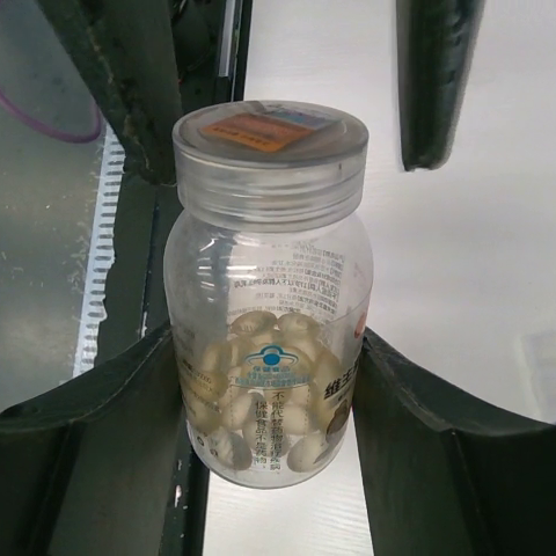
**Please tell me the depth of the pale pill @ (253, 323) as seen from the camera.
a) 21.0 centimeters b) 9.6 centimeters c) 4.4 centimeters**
b

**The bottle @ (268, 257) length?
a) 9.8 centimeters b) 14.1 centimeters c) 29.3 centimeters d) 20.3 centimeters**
a

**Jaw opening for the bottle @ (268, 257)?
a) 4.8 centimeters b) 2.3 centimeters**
a

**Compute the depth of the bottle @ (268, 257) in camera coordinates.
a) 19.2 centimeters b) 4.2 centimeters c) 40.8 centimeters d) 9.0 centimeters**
d

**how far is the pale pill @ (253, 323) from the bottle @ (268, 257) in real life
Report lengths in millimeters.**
15 millimeters

